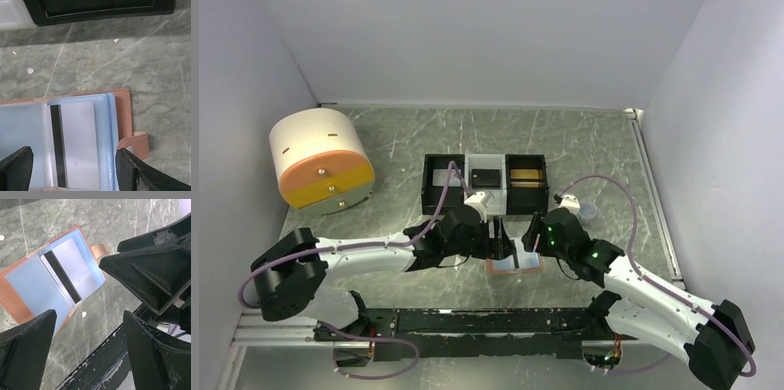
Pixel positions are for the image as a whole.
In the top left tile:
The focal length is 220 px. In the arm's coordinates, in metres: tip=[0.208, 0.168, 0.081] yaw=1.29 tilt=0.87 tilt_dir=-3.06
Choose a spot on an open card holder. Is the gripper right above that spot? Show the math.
Open card holder: at (12, 133)
Spot straight below the gripper: (102, 139)
Offset right in the image ≈ -0.103 m
Offset up in the image ≈ -0.001 m
Image right, in the arm's axes = (cos(yaw), sin(yaw)) = (cos(1.29), sin(1.29)) = (0.277, 0.961)
Image up, in the arm's axes = (-sin(yaw), cos(yaw)) = (-0.961, 0.277)
Move = offset right × image right + offset up × image up = -0.103 × (0.277, 0.961) + (-0.001) × (-0.961, 0.277) = (-0.028, -0.099) m
New position = tip + move = (0.208, 0.168) + (-0.028, -0.099) = (0.180, 0.069) m
Length of the move = √((-0.028)² + (-0.099)²) = 0.103 m
Lined up (within 0.02 m)? 0.103 ≥ 0.02, so no
